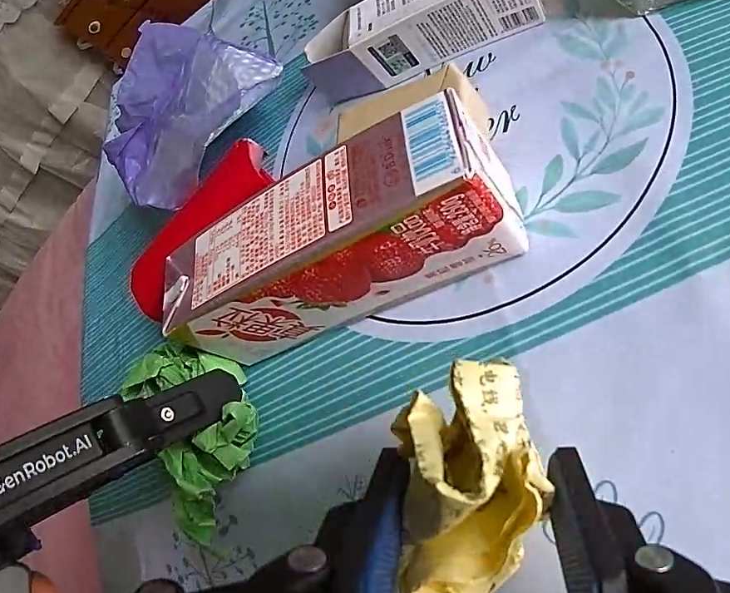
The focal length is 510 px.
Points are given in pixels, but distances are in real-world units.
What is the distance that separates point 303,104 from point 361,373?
0.531 ft

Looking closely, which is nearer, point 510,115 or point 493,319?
point 493,319

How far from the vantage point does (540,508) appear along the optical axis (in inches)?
3.68

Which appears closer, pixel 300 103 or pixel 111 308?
pixel 300 103

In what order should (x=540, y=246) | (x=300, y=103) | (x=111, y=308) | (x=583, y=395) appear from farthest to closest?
(x=111, y=308) > (x=300, y=103) > (x=540, y=246) > (x=583, y=395)

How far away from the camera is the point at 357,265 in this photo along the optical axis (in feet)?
0.537

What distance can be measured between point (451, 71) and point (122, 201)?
30.9cm

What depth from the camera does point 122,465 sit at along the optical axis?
0.142 metres

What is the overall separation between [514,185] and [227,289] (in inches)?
4.36

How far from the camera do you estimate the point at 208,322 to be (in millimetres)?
188

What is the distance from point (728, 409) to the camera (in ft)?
0.384

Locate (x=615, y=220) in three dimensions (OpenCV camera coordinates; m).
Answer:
(0.083, -0.027, 0.155)

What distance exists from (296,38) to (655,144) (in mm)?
246

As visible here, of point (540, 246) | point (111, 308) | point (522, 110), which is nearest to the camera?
point (540, 246)

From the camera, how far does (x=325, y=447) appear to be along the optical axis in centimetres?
19.6

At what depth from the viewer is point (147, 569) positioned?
9.86 inches

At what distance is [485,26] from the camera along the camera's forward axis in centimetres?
20.3

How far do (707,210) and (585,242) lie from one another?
44 mm

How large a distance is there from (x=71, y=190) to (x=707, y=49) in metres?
1.641

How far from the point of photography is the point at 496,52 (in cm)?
20.7

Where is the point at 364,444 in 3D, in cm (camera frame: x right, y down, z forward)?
(-0.1, 5.5, 18.6)

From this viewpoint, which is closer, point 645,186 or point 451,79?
point 645,186

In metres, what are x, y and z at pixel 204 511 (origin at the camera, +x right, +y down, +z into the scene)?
(-0.070, 0.085, 0.191)
